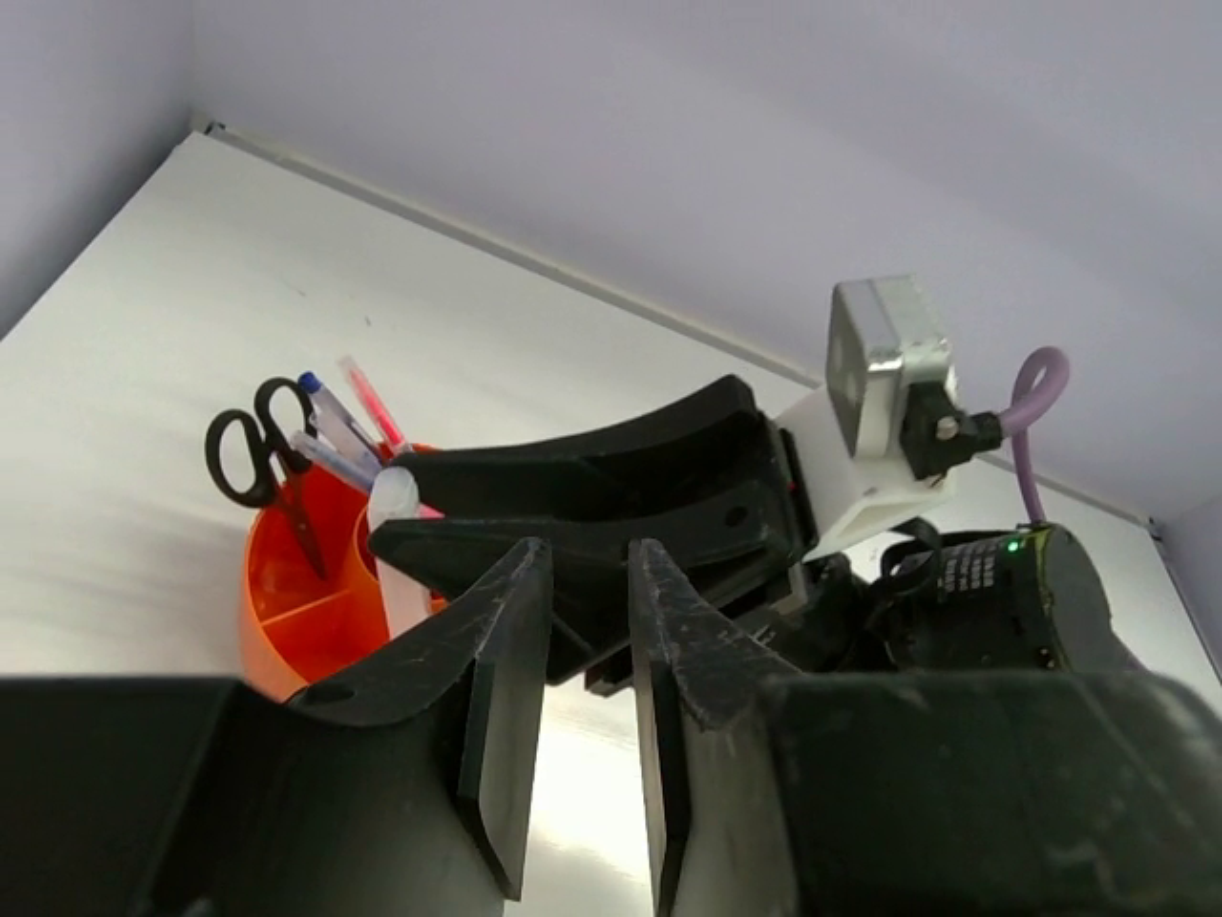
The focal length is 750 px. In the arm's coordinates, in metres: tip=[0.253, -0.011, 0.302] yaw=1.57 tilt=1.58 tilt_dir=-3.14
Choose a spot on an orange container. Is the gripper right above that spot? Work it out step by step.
Orange container: at (308, 625)
Where the gripper would land: (354, 861)
Error right in the picture ≈ -0.049 m
Error up in the picture ≈ 0.087 m
Picture right, in the arm's axes = (cos(yaw), sin(yaw)) = (cos(1.57), sin(1.57)) = (0.001, 1.000)
Picture up, in the arm's axes = (-sin(yaw), cos(yaw)) = (-1.000, 0.001)
Move = error right * picture right + error up * picture up = -0.049 * (0.001, 1.000) + 0.087 * (-1.000, 0.001) = (-0.087, -0.049) m
Goal = tip + move = (0.253, -0.011) + (-0.087, -0.049) = (0.166, -0.060) m
Distance to move = sqrt((-0.087)^2 + (-0.049)^2) = 0.100 m
Lined up (within 0.02 m)? 0.100 >= 0.02, so no
